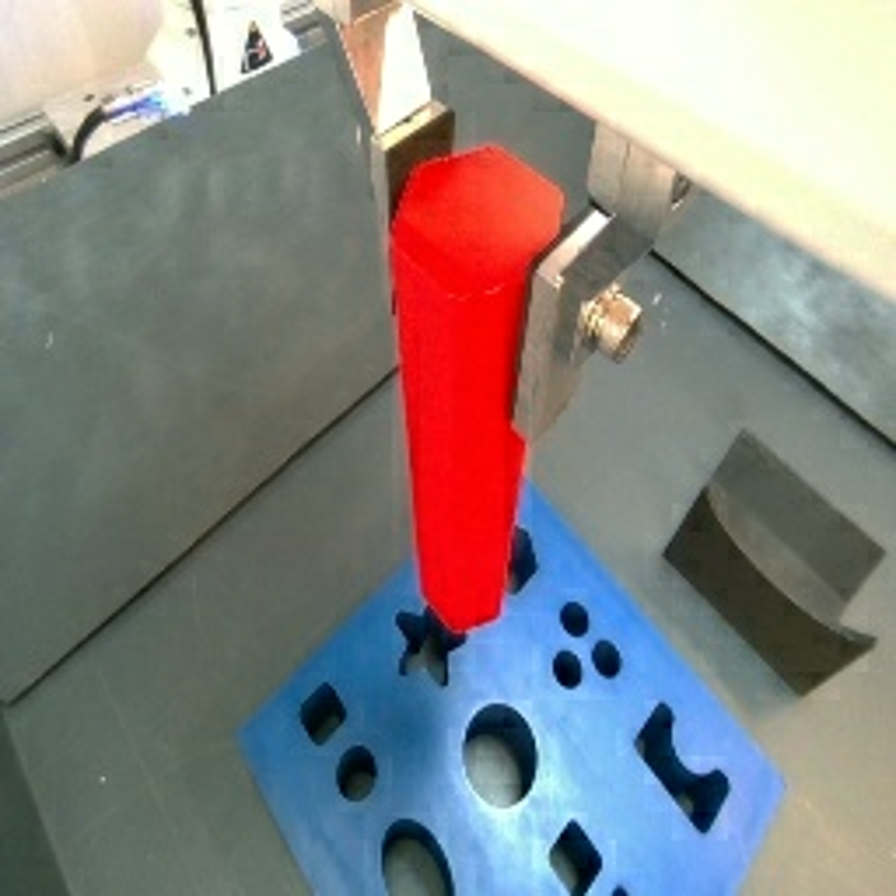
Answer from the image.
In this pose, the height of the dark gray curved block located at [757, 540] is 6 cm.
